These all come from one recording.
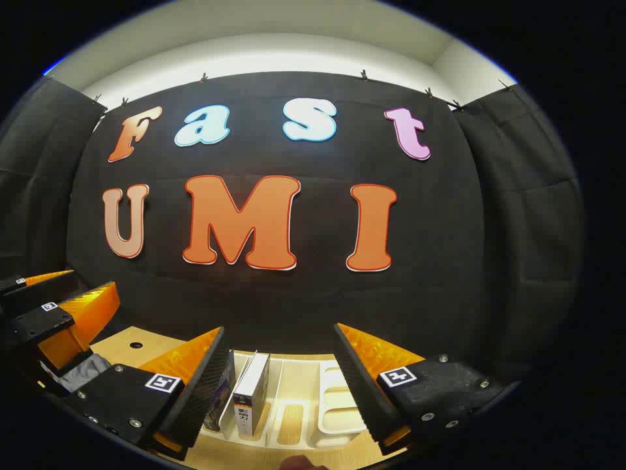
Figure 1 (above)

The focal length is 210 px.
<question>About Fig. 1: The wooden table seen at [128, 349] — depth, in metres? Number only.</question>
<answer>0.427</answer>
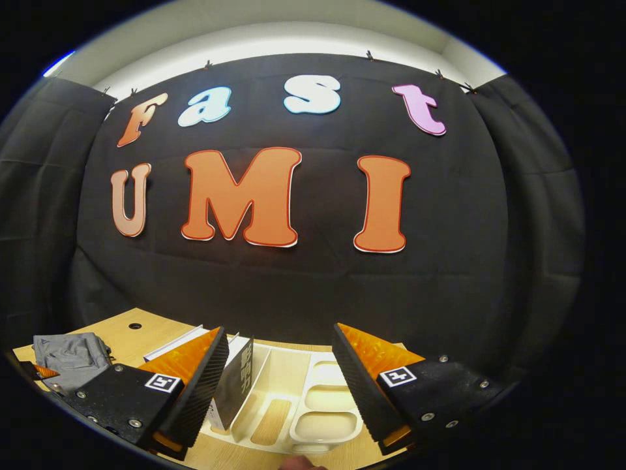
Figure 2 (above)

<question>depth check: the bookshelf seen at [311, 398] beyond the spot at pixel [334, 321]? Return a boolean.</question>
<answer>False</answer>
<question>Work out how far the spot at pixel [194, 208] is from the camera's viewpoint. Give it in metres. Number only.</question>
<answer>0.570</answer>
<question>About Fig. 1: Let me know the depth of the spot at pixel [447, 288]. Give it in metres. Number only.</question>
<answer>0.703</answer>
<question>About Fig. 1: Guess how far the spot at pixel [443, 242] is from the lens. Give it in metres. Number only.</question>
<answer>0.689</answer>
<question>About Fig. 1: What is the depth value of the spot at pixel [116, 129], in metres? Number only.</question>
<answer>0.531</answer>
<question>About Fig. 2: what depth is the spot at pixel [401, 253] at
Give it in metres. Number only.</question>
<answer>0.584</answer>
